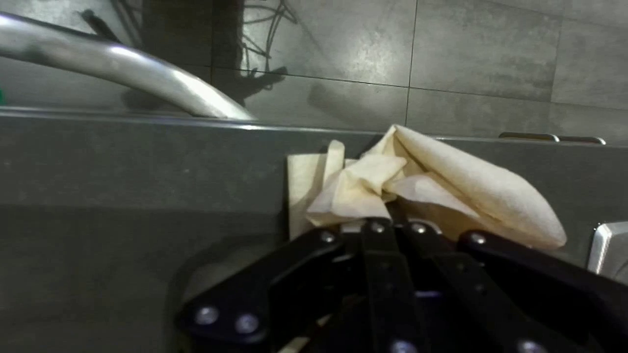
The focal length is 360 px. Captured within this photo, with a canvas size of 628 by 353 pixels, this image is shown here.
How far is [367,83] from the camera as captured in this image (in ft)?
3.444

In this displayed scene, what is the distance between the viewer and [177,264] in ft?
0.515

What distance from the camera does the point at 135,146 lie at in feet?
0.476

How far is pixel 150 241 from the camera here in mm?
152

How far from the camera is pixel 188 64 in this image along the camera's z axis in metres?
0.887

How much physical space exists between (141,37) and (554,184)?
90.0cm

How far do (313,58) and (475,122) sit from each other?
0.590 m

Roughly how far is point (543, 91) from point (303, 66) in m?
0.881

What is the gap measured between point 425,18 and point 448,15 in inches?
3.25

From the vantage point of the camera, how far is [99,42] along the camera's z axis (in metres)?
0.205

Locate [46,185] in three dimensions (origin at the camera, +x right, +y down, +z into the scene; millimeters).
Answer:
(-102, 3, 138)

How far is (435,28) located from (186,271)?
1.143 m

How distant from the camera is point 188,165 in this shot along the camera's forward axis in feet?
0.500

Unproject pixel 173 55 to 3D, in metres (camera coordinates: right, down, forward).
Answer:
(-0.341, -0.294, 0.874)

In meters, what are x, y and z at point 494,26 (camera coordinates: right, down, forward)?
(0.583, -0.488, 1.168)

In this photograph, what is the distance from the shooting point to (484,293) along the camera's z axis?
87mm

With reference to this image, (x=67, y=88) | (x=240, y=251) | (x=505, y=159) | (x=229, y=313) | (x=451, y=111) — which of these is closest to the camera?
(x=229, y=313)

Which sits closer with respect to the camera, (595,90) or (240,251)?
(240,251)

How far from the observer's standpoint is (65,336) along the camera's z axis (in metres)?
0.147

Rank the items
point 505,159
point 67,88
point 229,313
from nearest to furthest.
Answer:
1. point 229,313
2. point 505,159
3. point 67,88

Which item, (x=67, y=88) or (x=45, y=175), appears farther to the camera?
(x=67, y=88)

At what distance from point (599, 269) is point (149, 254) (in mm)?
270
